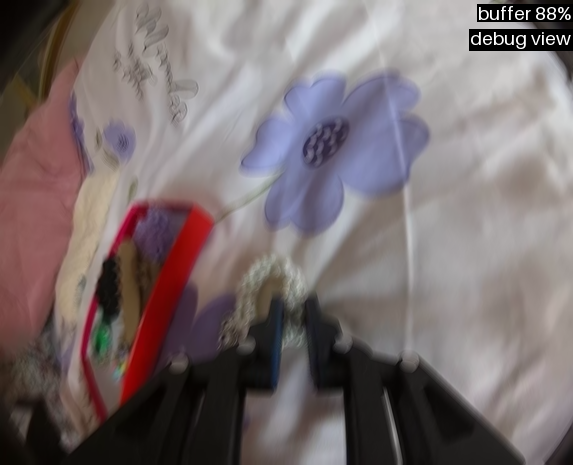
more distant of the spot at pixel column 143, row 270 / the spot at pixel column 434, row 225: the spot at pixel column 143, row 270
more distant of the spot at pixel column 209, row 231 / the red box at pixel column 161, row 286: the spot at pixel column 209, row 231
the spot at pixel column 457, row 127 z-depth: 9.7 cm
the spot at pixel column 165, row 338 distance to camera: 16.3 cm
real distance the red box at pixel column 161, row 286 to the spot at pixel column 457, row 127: 24.7 cm
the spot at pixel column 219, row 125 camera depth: 23.0 cm
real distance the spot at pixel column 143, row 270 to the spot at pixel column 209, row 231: 7.8 cm
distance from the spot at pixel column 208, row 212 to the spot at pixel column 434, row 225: 18.8 cm
